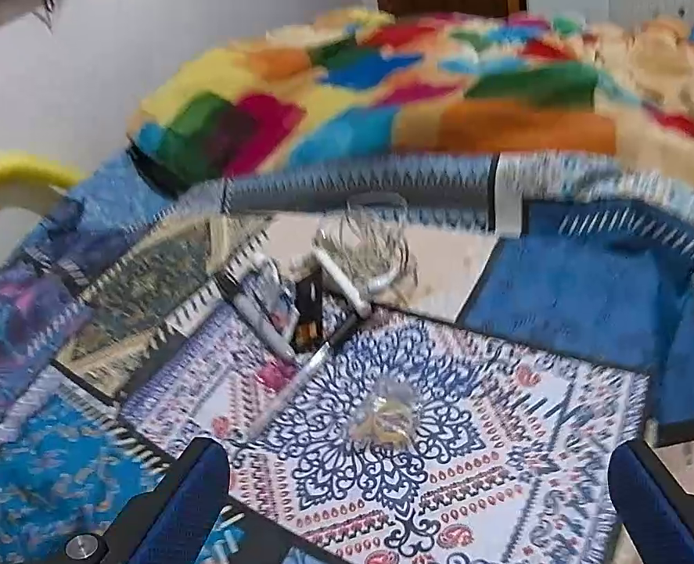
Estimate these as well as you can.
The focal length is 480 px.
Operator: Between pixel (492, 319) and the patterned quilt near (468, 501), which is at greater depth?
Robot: pixel (492, 319)
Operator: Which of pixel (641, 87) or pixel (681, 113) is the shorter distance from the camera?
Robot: pixel (681, 113)
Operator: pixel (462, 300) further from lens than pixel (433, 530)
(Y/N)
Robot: Y
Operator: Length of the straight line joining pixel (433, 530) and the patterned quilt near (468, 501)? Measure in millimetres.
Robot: 23
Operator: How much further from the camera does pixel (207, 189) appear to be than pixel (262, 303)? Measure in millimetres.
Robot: 328
